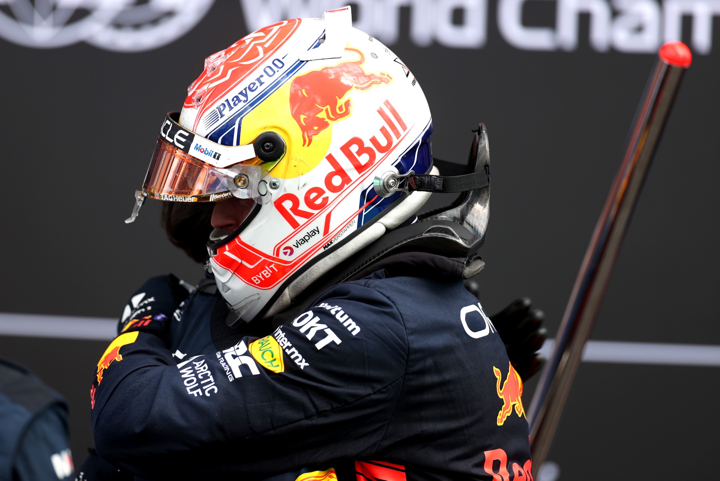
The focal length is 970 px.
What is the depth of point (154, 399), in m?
0.877
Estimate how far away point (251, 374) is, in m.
0.883
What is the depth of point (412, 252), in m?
0.950
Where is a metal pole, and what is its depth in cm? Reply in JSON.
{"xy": [604, 247], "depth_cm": 111.9}
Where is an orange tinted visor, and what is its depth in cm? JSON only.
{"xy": [194, 178], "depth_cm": 101.4}
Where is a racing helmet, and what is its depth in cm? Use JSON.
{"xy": [294, 153], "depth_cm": 100.1}
